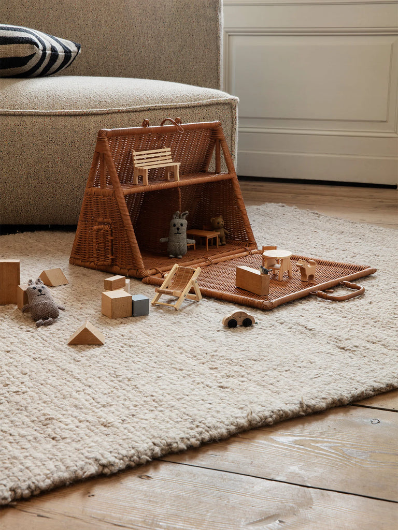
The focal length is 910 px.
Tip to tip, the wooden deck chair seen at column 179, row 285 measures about fourteen centimetres.
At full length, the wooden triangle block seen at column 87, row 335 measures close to seven centimetres.
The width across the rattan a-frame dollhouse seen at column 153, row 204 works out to forty centimetres.
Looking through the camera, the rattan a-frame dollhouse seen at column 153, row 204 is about two hundred fifty-two centimetres away.
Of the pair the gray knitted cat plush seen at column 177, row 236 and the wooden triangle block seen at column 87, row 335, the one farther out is the gray knitted cat plush.
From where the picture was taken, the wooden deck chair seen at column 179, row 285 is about two hundred eighteen centimetres away.
